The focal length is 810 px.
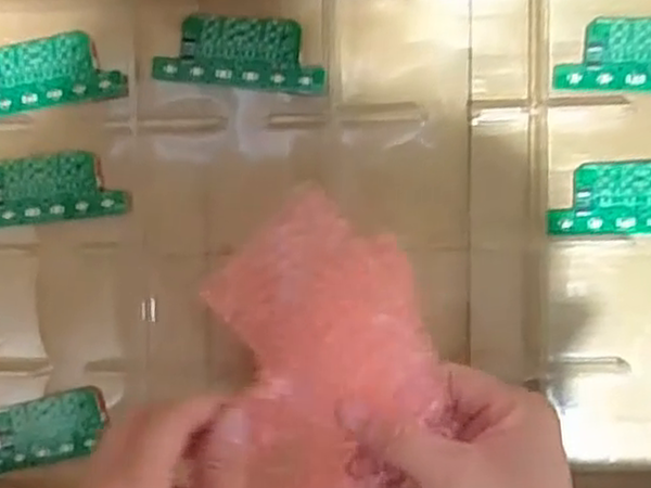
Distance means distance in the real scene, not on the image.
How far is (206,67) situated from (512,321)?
0.312 metres

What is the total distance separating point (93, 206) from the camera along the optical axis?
641 mm

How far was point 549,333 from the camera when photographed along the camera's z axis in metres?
0.640

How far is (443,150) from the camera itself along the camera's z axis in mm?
642

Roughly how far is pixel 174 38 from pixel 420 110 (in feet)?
0.662

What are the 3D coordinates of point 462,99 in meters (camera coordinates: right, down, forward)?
(0.106, -0.112, 0.638)

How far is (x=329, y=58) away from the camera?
0.639 m

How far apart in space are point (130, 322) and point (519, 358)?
312mm

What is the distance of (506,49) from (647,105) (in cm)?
11.4

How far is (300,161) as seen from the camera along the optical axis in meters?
0.646

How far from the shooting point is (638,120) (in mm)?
634

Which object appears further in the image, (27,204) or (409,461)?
(27,204)

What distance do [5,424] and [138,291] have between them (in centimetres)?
16.6

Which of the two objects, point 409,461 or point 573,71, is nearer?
point 409,461

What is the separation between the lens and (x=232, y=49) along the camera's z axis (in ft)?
2.061

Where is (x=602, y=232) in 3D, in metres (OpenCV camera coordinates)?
(0.211, -0.009, 0.637)

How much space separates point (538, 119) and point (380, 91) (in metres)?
0.122

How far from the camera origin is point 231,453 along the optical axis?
1.061 feet

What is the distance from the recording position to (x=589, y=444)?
667 millimetres

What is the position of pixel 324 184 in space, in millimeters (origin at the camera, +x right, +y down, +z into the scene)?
(-1, -47, 649)

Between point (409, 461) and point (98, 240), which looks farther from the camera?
point (98, 240)
